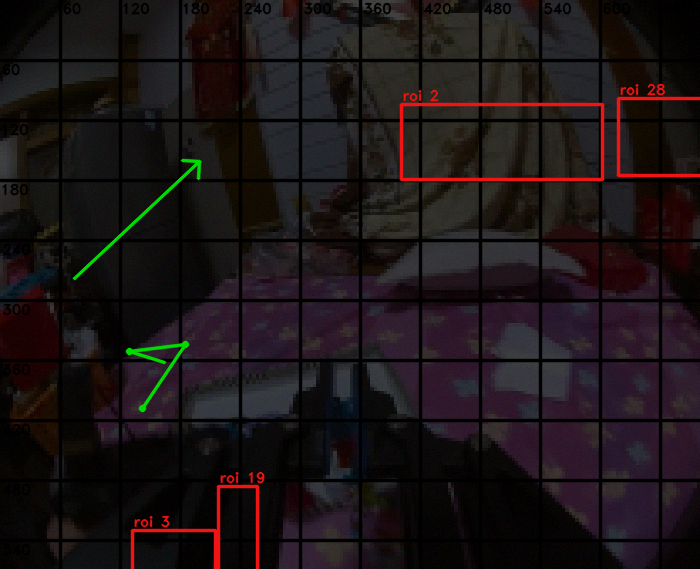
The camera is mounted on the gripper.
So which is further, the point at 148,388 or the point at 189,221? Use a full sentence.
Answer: Between the point at 148,388 and the point at 189,221, the greater distance from the camera belongs to the point at 189,221.
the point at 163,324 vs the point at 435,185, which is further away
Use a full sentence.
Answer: Measured from the camera, the farther of the point at 163,324 and the point at 435,185 is the point at 163,324.
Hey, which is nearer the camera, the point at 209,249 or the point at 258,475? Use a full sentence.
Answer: Comparing the point at 209,249 and the point at 258,475, the smaller distance from the camera belongs to the point at 258,475.
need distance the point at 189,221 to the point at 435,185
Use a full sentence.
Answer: The vector from the point at 189,221 to the point at 435,185 has a length of 62.5 inches.
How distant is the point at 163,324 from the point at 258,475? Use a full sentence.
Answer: Measured point to point, the point at 258,475 and the point at 163,324 are 58.9 inches apart.
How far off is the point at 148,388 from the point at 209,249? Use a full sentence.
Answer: The straight-line distance between the point at 209,249 and the point at 148,388 is 54.8 inches.
